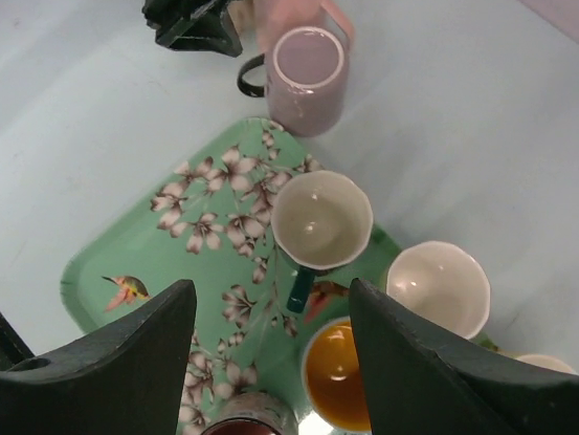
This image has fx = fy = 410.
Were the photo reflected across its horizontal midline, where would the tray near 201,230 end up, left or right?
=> Left
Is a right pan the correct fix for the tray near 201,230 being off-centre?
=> No
